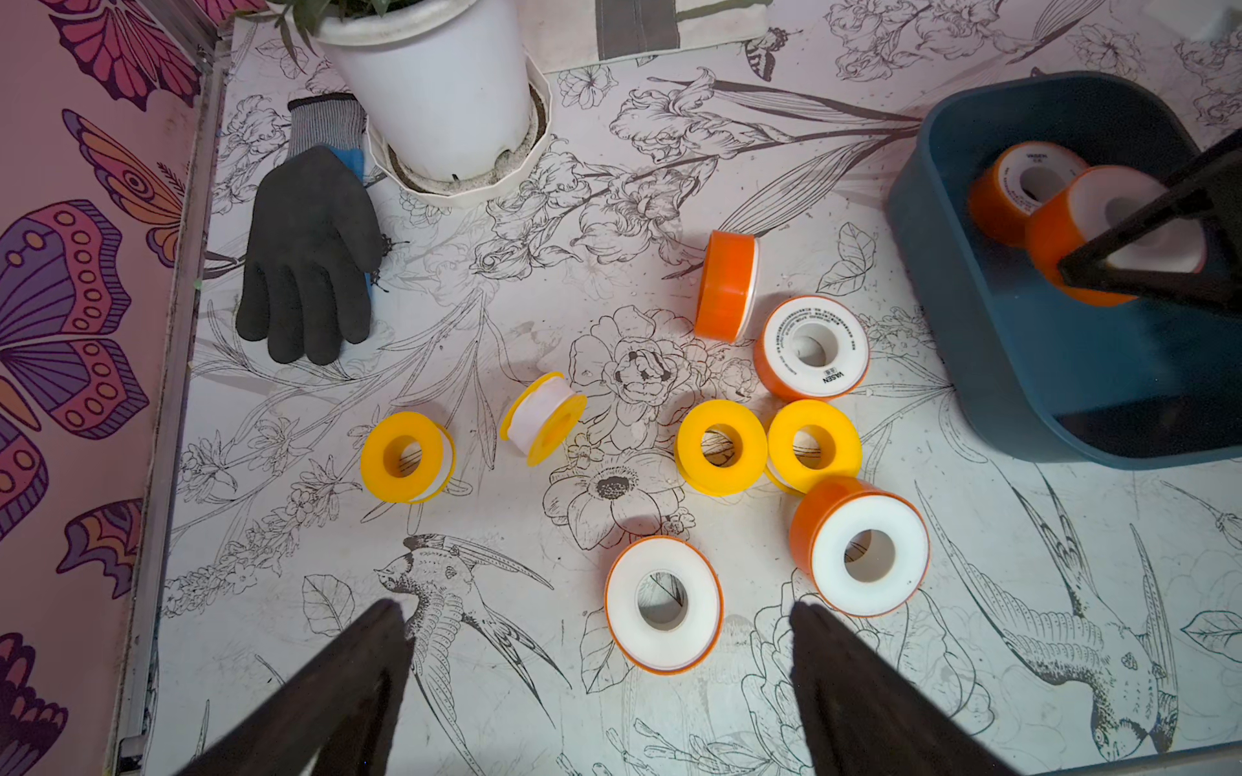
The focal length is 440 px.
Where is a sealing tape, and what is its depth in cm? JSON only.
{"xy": [403, 429], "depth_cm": 30.4}
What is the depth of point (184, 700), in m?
0.29
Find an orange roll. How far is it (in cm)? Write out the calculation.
Position in the image: (731, 262)
Edges: (701, 283), (754, 291)
Size in the image = sqrt((754 - 701)^2 + (291 - 283)^2) = 54 px
True size ≈ 3.4 cm
Depth = focal length * true size / size in the image = 440 * 3.4 / 54 = 27.7 cm
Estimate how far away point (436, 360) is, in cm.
34.3
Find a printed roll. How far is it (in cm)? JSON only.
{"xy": [847, 507], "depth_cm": 25.1}
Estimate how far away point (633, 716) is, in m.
0.27
